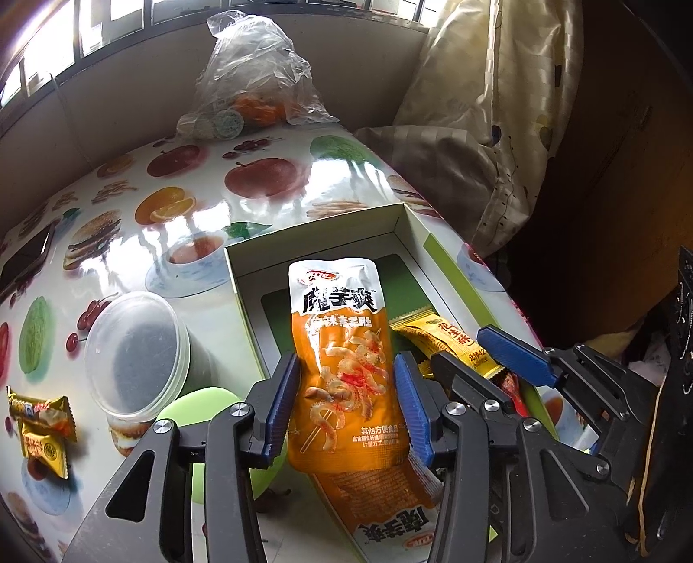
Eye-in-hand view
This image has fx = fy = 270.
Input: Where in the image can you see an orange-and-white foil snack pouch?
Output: (342,364)
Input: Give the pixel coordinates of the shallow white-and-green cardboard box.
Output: (316,243)
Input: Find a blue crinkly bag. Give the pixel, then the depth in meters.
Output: I can't spot any blue crinkly bag.
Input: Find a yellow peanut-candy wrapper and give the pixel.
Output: (446,338)
